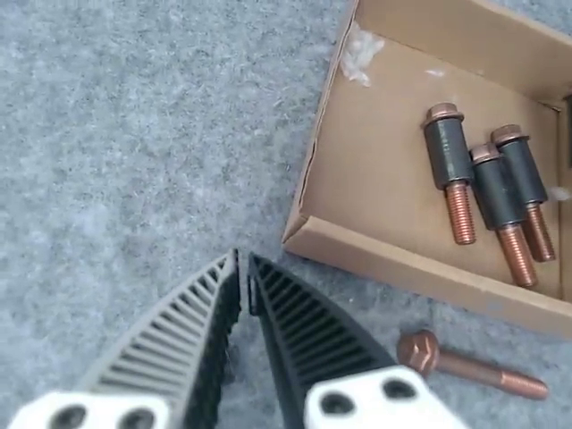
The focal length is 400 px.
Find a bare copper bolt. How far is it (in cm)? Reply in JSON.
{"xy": [469, 365], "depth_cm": 19.6}
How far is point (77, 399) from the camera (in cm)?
7.3
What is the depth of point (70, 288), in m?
0.180
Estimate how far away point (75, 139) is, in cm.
19.7
